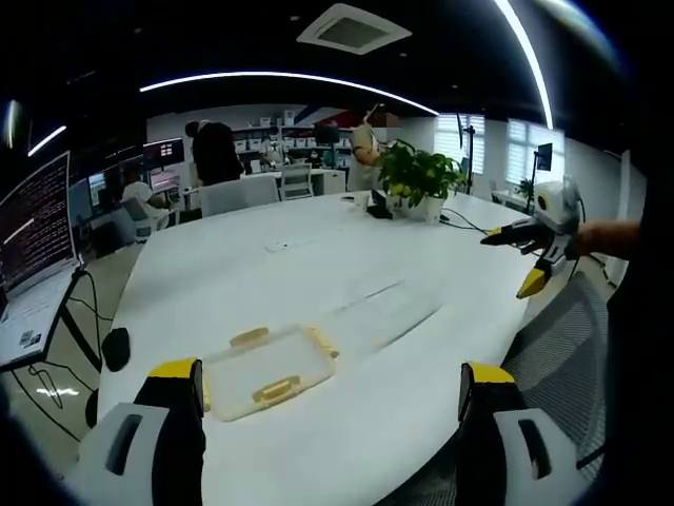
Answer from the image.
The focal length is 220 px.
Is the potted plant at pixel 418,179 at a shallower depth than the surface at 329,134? Yes
